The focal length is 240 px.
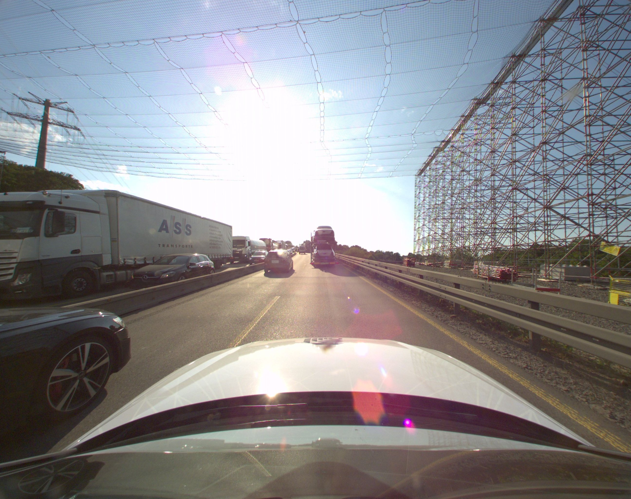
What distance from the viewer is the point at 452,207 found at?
97.3 ft

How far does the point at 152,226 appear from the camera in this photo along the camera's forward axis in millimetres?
11718

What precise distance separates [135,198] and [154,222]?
1.54 meters

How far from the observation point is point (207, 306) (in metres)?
6.46

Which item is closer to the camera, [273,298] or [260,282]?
[273,298]

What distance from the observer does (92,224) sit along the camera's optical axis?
8650 mm

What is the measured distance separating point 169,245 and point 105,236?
3.93 m

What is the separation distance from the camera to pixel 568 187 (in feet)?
46.5

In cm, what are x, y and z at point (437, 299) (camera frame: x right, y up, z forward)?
(333, -144, 669)

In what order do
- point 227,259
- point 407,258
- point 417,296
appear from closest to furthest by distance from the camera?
point 417,296, point 227,259, point 407,258

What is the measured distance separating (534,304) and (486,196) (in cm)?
2864

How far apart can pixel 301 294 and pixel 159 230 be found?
355 inches

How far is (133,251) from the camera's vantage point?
10479 millimetres

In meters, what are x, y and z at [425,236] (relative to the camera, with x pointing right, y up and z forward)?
(16.36, 1.71, 36.62)

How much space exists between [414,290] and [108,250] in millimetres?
11510

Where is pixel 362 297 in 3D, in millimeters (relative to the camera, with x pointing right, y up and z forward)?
(1386, -1560, 7630)

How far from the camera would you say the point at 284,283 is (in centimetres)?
1117

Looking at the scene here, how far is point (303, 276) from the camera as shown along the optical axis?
14.0 meters

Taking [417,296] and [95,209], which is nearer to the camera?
[417,296]

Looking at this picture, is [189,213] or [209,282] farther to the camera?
[189,213]

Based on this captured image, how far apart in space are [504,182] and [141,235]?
24222 millimetres

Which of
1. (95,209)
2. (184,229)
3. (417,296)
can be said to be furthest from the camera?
(184,229)

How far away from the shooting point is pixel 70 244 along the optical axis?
25.9ft
